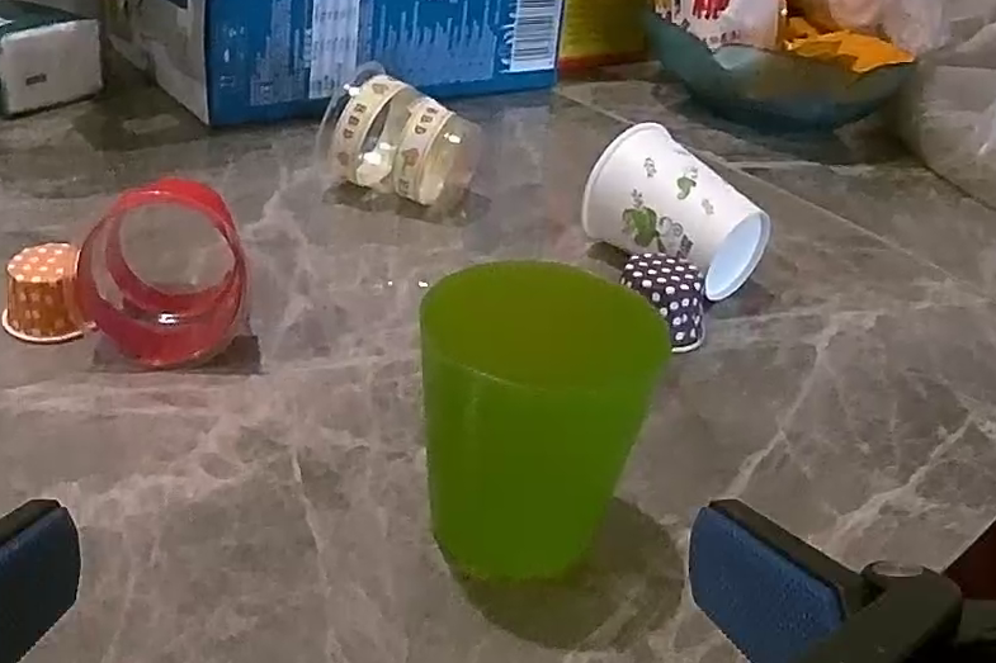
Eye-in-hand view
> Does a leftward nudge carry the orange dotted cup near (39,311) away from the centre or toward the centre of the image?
away from the centre
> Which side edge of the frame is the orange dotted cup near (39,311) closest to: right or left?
left
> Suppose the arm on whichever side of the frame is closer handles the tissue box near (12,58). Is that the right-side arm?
no
